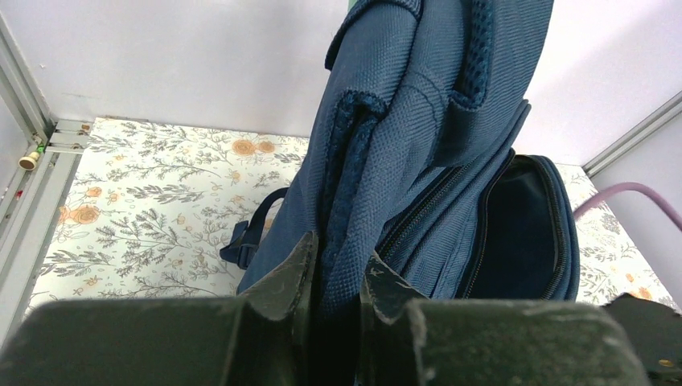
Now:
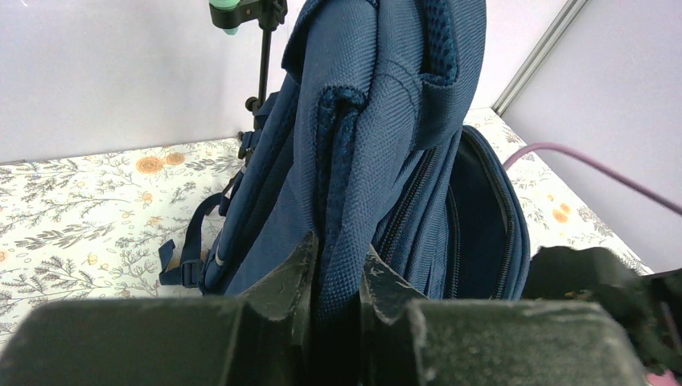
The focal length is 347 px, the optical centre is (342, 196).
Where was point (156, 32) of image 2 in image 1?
[285, 34]
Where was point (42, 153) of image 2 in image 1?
[162, 117]
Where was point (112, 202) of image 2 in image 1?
[207, 173]
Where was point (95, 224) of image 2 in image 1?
[189, 189]
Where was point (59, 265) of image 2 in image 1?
[155, 218]
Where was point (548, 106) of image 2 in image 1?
[648, 180]
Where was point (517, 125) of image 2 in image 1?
[606, 190]
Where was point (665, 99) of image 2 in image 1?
out of view
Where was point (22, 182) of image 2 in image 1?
[142, 138]
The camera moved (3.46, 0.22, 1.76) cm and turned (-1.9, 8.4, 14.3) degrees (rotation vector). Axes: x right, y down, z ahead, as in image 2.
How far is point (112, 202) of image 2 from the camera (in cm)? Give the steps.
Same point in image 1: (207, 173)
Lens distortion: small
Corrected for the turn = (207, 173) rotated by (1.9, -8.4, -14.3) degrees = (142, 203)
Shift in x = 142 - 112 = 30 px
Pixels from centre = 142 - 342 = -200 px
Depth = (focal length * move right - pixels from centre * move ahead) / shift = (347 * 3.46 - (-200) * 1.76) / 30 = (1200.62 - (-352)) / 30 = 1552.62 / 30 = 51.8 cm
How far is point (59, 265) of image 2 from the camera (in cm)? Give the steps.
Same point in image 1: (155, 218)
Lens distortion: small
Corrected for the turn = (155, 218) rotated by (1.9, -8.4, -14.3) degrees = (96, 264)
Shift in x = 96 - 59 = 37 px
Pixels from centre = 96 - 342 = -246 px
Depth = (focal length * move right - pixels from centre * move ahead) / shift = (347 * 3.46 - (-246) * 1.76) / 37 = (1200.62 - (-432.96)) / 37 = 1633.58 / 37 = 44.2 cm
